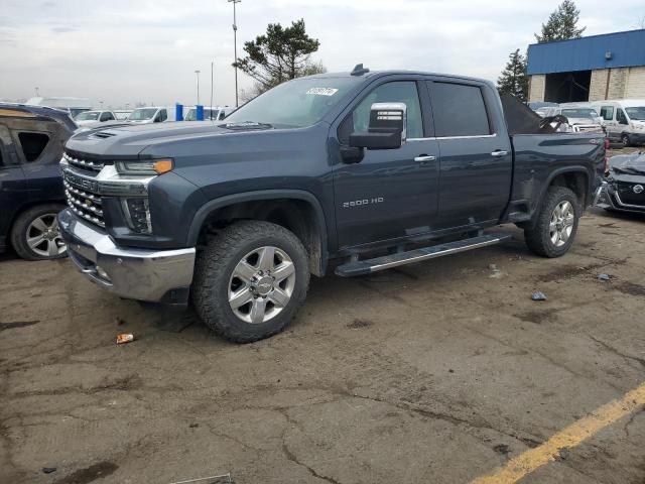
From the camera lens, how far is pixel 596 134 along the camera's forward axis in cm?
670

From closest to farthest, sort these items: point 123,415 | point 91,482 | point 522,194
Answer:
point 91,482 → point 123,415 → point 522,194

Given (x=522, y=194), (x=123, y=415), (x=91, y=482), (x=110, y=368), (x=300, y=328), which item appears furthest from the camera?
(x=522, y=194)

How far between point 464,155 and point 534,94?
4030cm

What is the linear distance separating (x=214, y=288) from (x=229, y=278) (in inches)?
4.9

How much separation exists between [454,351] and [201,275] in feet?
6.11

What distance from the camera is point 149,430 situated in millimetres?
3002

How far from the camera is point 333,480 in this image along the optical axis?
2.59 meters

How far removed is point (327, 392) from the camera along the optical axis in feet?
11.2

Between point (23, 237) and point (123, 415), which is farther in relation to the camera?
point (23, 237)

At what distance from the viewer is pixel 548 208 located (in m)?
6.23

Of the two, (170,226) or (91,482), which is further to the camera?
(170,226)

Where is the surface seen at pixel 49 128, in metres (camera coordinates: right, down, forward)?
(-3.07, -1.28, 6.30)

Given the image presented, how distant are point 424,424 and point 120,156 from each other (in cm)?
244

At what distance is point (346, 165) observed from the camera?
14.1 feet

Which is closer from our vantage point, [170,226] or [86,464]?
[86,464]

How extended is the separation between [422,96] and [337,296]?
1.96m

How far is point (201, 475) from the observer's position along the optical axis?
8.59ft

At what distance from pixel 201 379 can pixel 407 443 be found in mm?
1400

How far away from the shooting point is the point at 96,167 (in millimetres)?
3717

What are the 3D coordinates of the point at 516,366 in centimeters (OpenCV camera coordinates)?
(131, 84, 378)

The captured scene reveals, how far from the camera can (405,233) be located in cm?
489

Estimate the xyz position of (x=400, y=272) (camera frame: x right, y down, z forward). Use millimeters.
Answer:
(825, 325, 5898)
